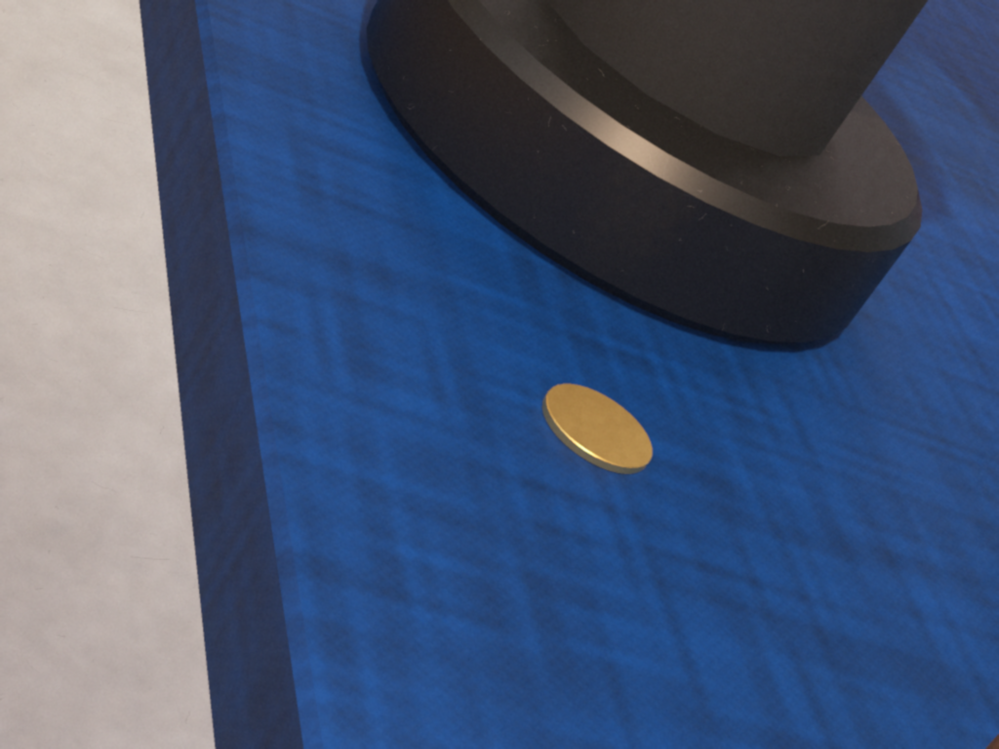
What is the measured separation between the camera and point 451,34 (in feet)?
1.511

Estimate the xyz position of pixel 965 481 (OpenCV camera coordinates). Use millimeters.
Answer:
(106, 24, 482)

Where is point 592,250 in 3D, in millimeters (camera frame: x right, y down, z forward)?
(20, -27, 455)

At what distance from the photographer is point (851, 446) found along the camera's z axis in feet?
1.528

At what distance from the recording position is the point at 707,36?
46.0cm

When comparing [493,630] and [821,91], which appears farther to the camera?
[821,91]

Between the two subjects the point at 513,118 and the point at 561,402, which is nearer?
the point at 561,402

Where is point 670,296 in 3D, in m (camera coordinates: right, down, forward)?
(0.037, -0.017, 0.460)

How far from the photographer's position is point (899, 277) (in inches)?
22.09

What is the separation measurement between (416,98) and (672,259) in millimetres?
68

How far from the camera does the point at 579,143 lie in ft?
1.465

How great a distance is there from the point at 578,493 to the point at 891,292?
0.612 ft

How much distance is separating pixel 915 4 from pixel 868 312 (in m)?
0.090

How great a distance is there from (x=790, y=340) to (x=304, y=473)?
6.52 inches

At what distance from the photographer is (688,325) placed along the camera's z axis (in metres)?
0.469

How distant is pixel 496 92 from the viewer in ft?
1.485

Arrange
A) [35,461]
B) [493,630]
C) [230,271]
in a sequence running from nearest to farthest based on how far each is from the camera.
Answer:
[493,630] → [230,271] → [35,461]

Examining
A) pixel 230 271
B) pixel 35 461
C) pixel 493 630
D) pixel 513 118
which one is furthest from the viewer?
pixel 35 461

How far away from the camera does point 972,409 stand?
20.33 inches

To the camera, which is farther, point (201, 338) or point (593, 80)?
point (593, 80)

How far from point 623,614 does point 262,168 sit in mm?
124

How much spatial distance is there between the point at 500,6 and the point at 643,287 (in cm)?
6.9

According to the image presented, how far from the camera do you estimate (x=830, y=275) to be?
0.471 metres
